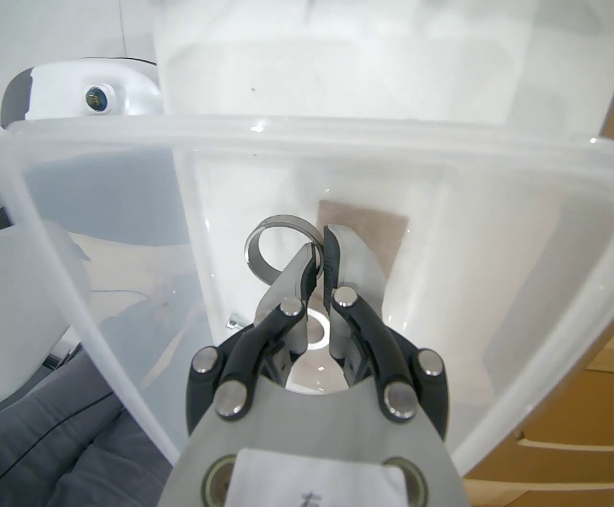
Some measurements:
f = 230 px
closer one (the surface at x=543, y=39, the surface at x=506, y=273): The surface at x=543, y=39
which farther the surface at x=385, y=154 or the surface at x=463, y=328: The surface at x=463, y=328
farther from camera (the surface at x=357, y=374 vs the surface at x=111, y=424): The surface at x=111, y=424
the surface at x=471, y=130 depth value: 121 mm
